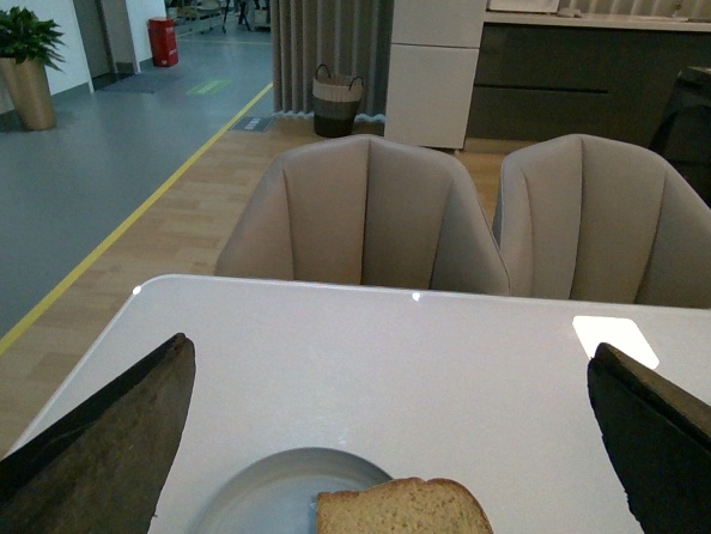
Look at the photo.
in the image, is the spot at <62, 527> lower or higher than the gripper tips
lower
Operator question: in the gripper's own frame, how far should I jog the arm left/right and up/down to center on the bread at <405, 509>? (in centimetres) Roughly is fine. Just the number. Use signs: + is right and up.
[4, -30]
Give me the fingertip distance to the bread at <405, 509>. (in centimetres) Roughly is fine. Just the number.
34
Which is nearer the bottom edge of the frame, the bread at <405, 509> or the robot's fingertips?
the bread at <405, 509>
